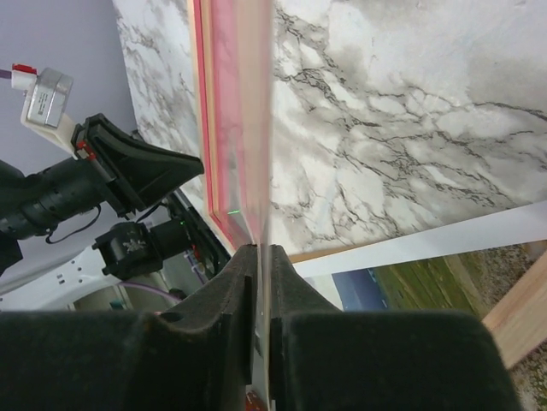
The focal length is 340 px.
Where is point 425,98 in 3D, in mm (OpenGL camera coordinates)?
(75, 54, -166)

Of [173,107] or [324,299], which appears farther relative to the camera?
[173,107]

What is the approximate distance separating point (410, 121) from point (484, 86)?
3.9 centimetres

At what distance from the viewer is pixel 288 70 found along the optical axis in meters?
0.243

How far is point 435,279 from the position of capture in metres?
0.194

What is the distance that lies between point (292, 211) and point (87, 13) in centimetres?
53.2

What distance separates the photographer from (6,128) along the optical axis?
592 millimetres

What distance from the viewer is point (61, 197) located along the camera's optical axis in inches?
13.40

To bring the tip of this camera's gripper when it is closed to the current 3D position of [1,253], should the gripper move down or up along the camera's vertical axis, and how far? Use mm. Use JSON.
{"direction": "down", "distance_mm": 28}

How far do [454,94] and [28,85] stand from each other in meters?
0.326

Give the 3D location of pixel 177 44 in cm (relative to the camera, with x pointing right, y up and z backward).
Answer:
(-11.4, 18.8, -38.4)

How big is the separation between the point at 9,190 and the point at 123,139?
0.114m

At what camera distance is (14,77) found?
283 millimetres

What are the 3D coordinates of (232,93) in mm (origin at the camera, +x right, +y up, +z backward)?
(-41, 107, -318)

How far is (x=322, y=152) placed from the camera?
24.5 centimetres

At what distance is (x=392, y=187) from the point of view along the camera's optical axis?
0.203m

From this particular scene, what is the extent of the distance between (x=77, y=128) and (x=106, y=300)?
2.370 metres

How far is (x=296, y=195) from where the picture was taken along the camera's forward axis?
293 millimetres

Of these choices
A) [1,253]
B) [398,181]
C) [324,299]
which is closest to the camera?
[324,299]

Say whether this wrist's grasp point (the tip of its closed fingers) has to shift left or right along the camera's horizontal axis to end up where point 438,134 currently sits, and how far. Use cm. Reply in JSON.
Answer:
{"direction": "right", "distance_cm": 8.8}

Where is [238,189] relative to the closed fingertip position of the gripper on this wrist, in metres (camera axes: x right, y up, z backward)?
(-0.038, 0.040, -0.244)

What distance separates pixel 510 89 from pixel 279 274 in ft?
0.400

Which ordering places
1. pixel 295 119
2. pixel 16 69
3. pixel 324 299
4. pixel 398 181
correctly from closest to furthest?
pixel 324 299 < pixel 398 181 < pixel 295 119 < pixel 16 69

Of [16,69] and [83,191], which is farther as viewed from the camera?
[83,191]

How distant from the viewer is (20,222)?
1.103ft

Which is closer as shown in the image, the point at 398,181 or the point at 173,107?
the point at 398,181

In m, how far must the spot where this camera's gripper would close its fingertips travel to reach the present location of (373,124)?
0.106
